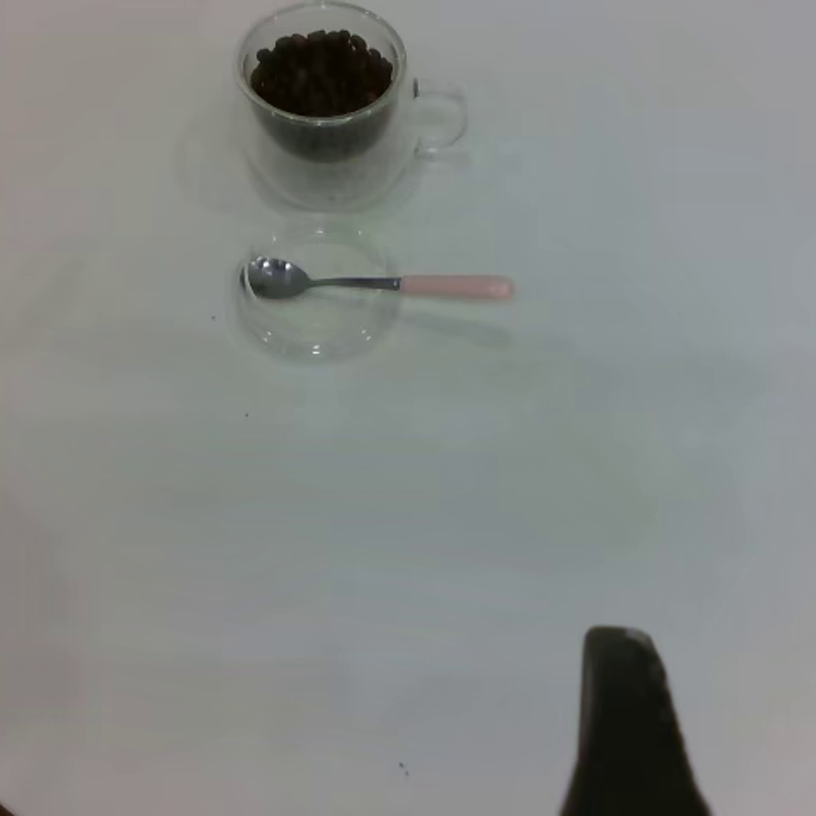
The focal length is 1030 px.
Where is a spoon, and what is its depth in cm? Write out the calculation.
Position in the image: (276, 279)
Opposite edges: (242, 277), (505, 277)
Size in the image = 505 − 242 = 263 px
Real size ≈ 13.9 cm
Depth = focal length × real size ÷ size in the image = 1030 × 13.9 ÷ 263 = 54.4 cm
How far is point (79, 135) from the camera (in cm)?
58.9
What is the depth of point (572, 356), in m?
0.53
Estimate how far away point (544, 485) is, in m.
0.50
